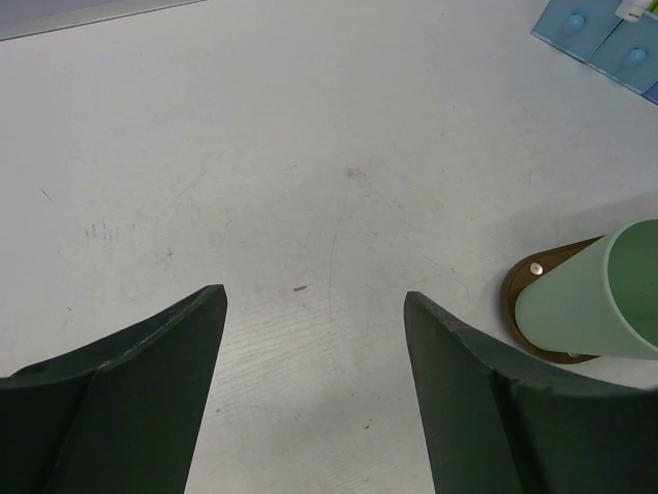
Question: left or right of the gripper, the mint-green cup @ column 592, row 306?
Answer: right

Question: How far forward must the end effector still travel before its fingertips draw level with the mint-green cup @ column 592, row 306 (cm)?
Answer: 4.7

